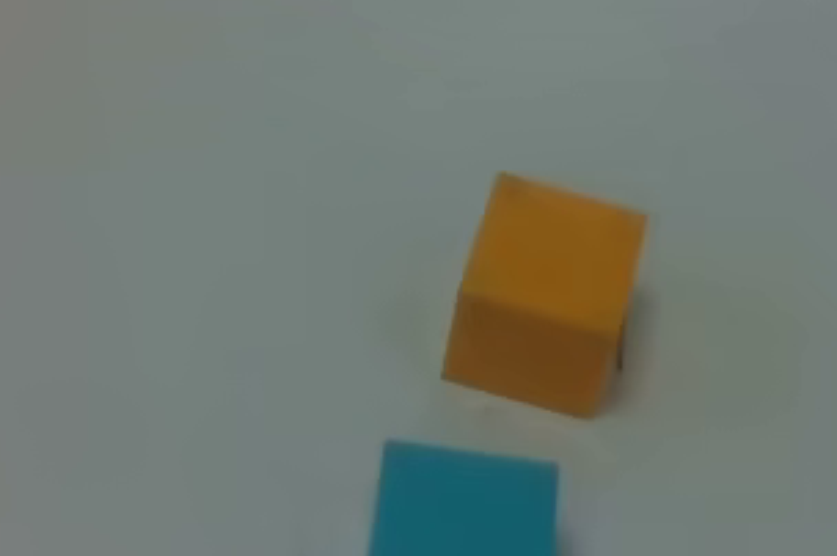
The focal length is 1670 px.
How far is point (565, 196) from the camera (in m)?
0.420
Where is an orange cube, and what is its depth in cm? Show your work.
Position in the image: (546, 287)
Endpoints: (518, 397), (576, 194)
Span in the image = √((576 - 518)² + (397 - 194)²) = 211 px
True span ≈ 5.3 cm
Distance = focal length × true span / span in the image = 1670 × 5.3 / 211 = 41.9 cm
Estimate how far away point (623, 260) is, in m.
0.410
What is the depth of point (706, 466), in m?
0.423
